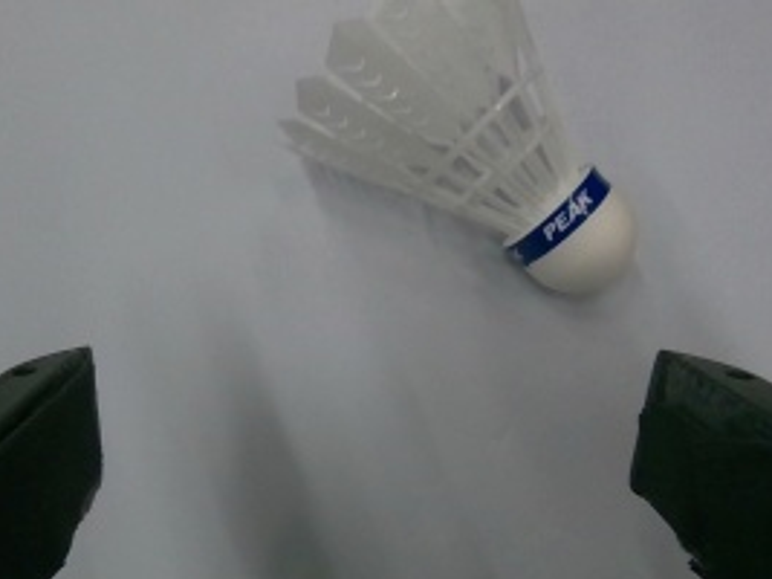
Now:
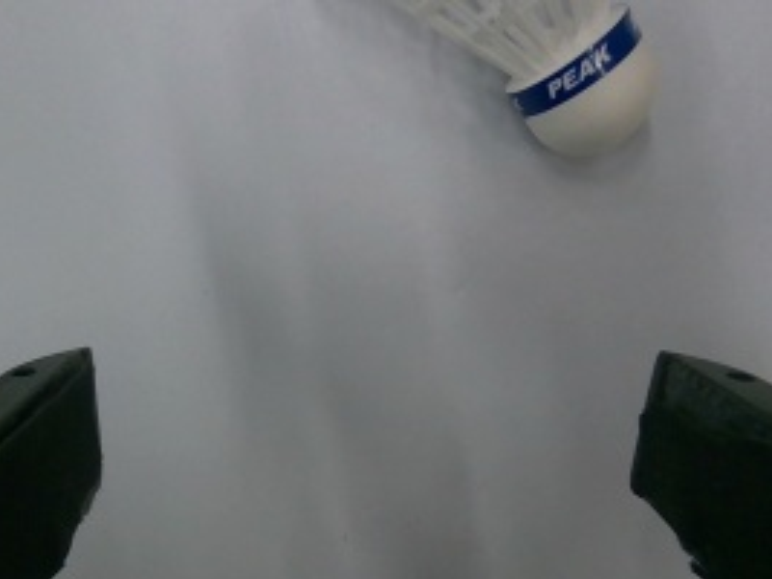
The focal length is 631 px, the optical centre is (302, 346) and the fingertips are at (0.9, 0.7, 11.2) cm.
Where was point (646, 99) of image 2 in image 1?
[630, 236]
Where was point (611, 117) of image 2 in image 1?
[604, 251]
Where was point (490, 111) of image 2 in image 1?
[491, 271]
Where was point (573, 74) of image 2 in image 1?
[564, 216]
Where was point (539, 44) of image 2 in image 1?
[528, 199]
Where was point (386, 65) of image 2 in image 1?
[389, 244]
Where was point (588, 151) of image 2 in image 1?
[588, 287]
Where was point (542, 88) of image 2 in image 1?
[538, 233]
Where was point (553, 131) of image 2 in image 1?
[553, 271]
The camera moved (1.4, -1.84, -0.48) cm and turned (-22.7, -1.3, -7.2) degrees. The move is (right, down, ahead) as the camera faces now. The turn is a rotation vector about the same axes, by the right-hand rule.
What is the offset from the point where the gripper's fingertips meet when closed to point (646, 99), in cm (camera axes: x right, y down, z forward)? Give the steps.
Match in image 1: (630, 236)
Lens distortion: small
Corrected for the turn = (630, 236) rotated by (22.7, 1.3, 7.2) degrees = (731, -6)
Parallax in y = -6 - 99 = -105 px
Pixels from centre = -6 - 346 = -352 px
Depth = (focal length * move down - pixels from centre * move ahead) / parallax = (631 * (-1.84) - (-352) * (-0.48)) / (-105) = (-1161.04 - 168.96) / (-105) = -1330 / (-105) = 12.7 cm
Right of the camera = (x - centre x) * depth / focal length = (646 - 302) * 12.7 / 631 = 6.9 cm
Down from the camera = (y - centre y) * depth / focal length = (99 - 346) * 12.7 / 631 = -5.0 cm
Offset = (right, down, depth) - fingertips = (6.9, -5.0, 12.7) - (0.9, 0.7, 11.2) = (6.0, -5.7, 1.5) cm
Would closing now pinch that exact spot? no
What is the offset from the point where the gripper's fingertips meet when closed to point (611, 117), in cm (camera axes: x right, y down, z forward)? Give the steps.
Match in image 1: (604, 251)
Lens distortion: small
Corrected for the turn = (604, 251) rotated by (22.7, 1.3, 7.2) degrees = (695, 10)
Parallax in y = 10 - 117 = -107 px
Pixels from centre = 10 - 346 = -336 px
Depth = (focal length * move down - pixels from centre * move ahead) / parallax = (631 * (-1.84) - (-336) * (-0.48)) / (-107) = (-1161.04 - 161.28) / (-107) = -1322.32 / (-107) = 12.4 cm
Right of the camera = (x - centre x) * depth / focal length = (611 - 302) * 12.4 / 631 = 6.1 cm
Down from the camera = (y - centre y) * depth / focal length = (117 - 346) * 12.4 / 631 = -4.5 cm
Offset = (right, down, depth) - fingertips = (6.1, -4.5, 12.4) - (0.9, 0.7, 11.2) = (5.2, -5.2, 1.2) cm
Would closing now pinch that exact spot? no
